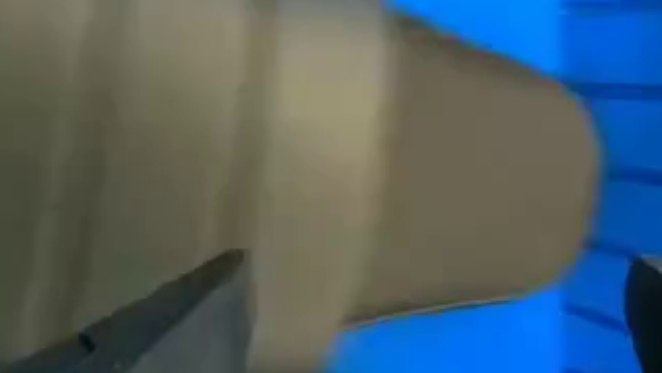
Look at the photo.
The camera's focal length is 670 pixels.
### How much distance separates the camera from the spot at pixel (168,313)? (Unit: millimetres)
The spot at pixel (168,313) sits about 80 mm away.

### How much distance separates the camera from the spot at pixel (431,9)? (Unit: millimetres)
The spot at pixel (431,9) sits about 224 mm away.

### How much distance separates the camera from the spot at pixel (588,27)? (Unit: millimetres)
The spot at pixel (588,27) sits about 242 mm away.

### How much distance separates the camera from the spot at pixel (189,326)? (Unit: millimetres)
The spot at pixel (189,326) sits about 79 mm away.

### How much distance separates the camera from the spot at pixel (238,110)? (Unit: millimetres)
The spot at pixel (238,110) sits about 132 mm away.

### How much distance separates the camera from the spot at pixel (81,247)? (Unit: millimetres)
The spot at pixel (81,247) sits about 129 mm away.

